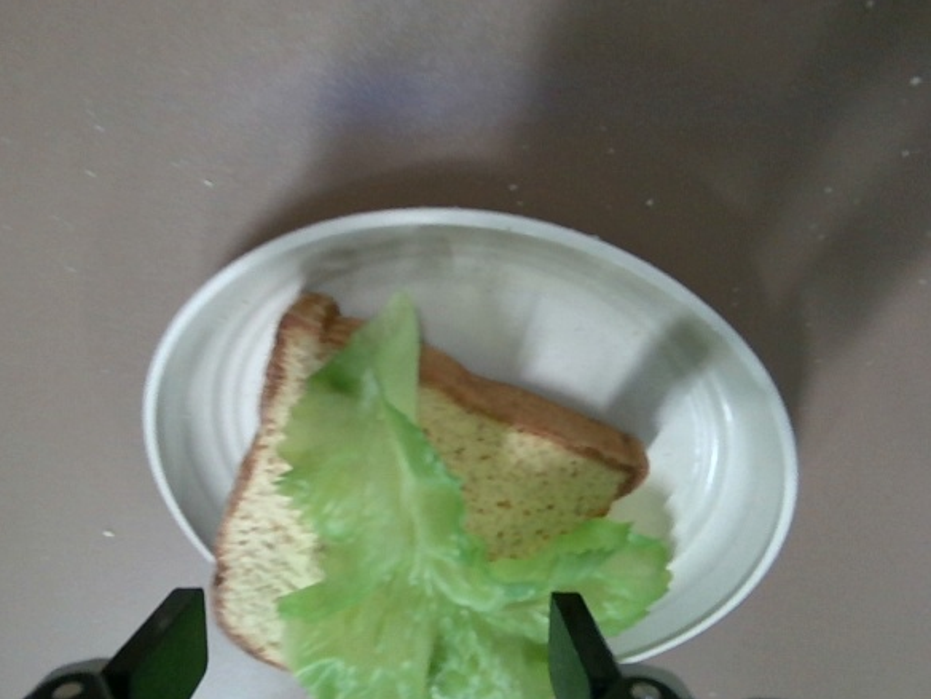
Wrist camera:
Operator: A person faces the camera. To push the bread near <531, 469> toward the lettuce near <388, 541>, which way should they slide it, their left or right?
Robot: Right.
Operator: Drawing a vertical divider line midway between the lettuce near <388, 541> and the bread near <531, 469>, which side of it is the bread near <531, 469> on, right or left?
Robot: Right.
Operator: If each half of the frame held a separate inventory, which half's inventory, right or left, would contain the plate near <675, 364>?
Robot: Right.
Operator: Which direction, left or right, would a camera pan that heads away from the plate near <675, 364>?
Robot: Left.
